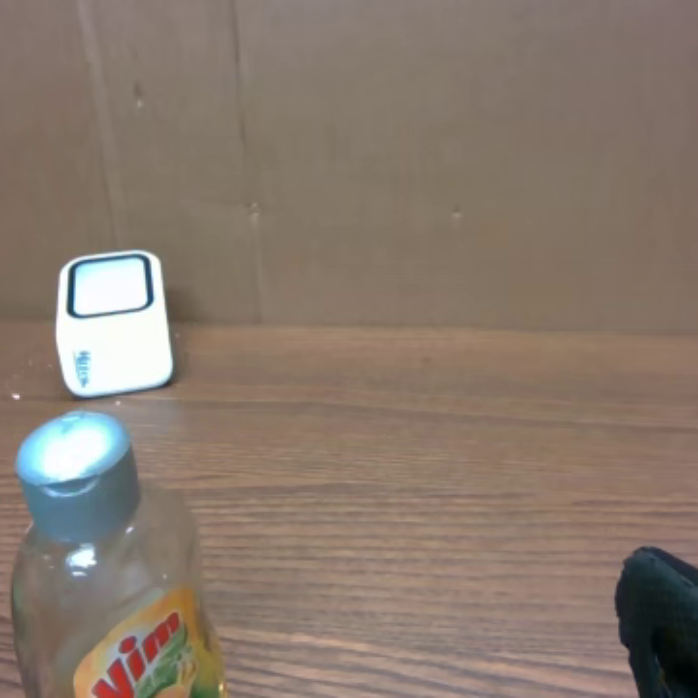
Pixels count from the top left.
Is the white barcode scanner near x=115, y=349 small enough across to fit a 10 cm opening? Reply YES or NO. YES
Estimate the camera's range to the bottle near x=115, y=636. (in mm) 178 mm
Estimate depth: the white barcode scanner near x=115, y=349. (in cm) 51.1 cm
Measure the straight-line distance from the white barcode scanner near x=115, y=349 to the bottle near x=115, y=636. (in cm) 35.9 cm
